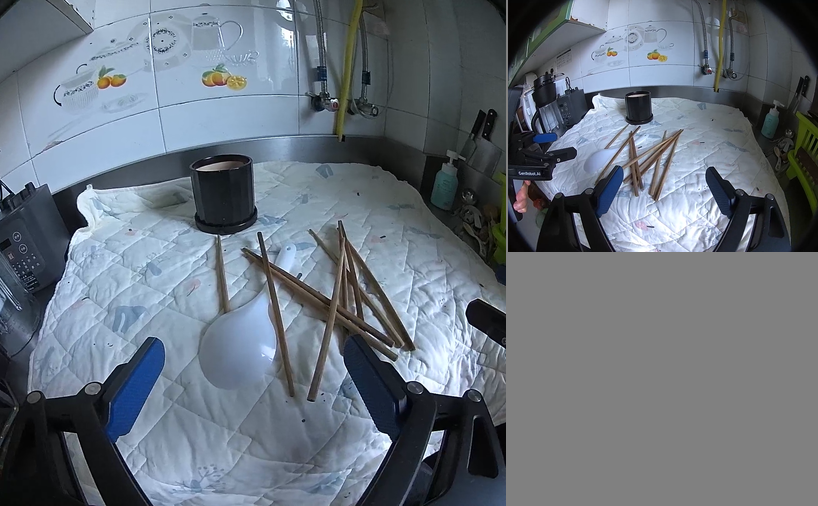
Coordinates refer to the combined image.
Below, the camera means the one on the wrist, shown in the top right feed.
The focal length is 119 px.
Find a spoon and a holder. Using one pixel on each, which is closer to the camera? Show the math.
Spoon: at (601, 158), depth: about 27.7 cm
Holder: at (639, 108), depth: about 41.6 cm
Comparison: 27.7 < 41.6
Answer: spoon
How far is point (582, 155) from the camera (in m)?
0.288
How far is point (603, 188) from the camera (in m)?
0.072
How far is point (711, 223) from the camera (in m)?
0.155
